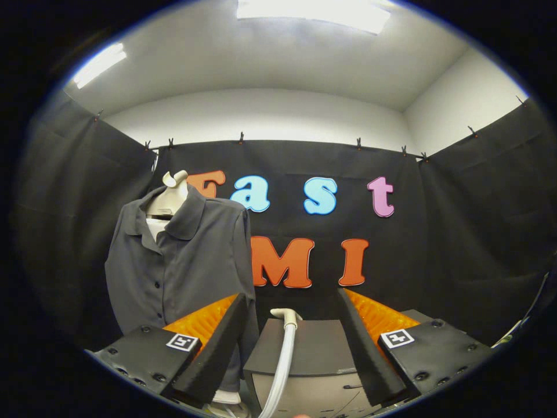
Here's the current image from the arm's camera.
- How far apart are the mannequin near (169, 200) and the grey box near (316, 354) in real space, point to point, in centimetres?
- 59.7 centimetres
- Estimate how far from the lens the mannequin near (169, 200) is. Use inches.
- 18.2 inches
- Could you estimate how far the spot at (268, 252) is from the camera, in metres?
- 1.039 metres
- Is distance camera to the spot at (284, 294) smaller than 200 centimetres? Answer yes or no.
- Yes
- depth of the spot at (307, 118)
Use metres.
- 1.832 metres
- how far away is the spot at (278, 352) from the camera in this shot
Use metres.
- 0.336 metres
